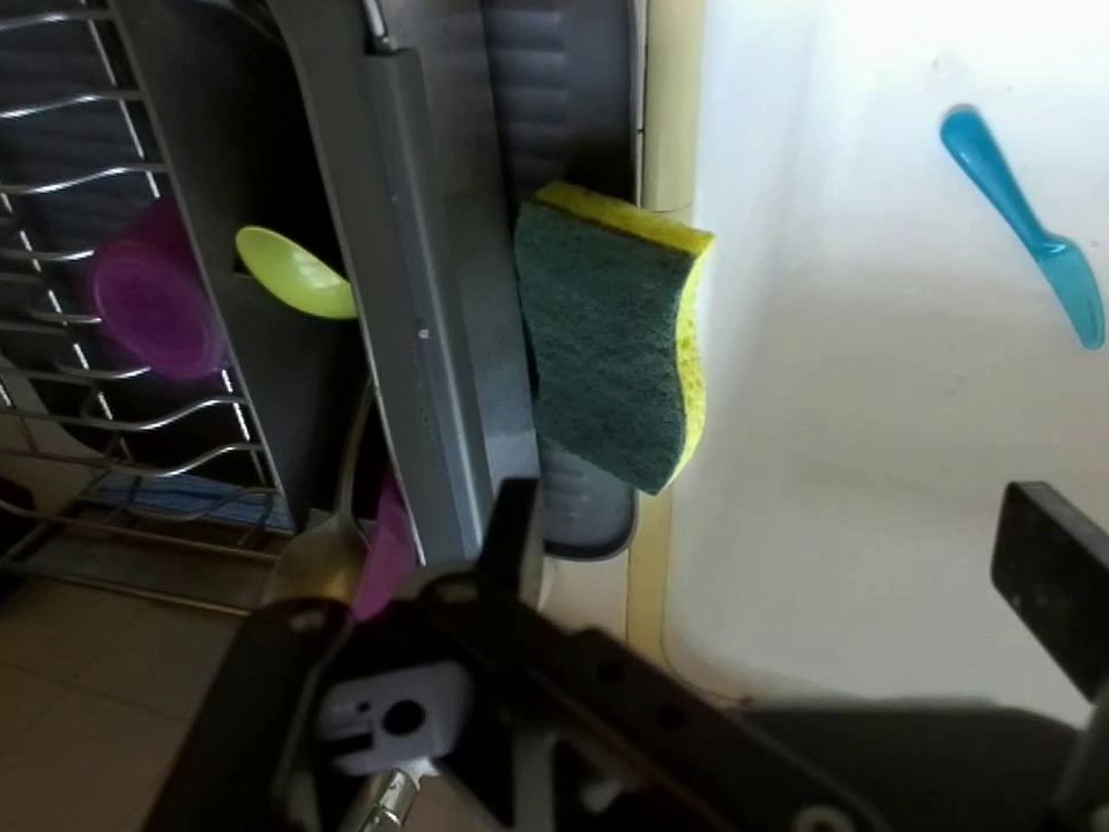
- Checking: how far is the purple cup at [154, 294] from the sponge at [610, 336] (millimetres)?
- 158 mm
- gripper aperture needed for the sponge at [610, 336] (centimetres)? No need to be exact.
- 7 cm
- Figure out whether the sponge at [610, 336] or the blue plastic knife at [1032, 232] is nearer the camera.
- the sponge
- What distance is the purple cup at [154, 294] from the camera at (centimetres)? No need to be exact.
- 29 cm
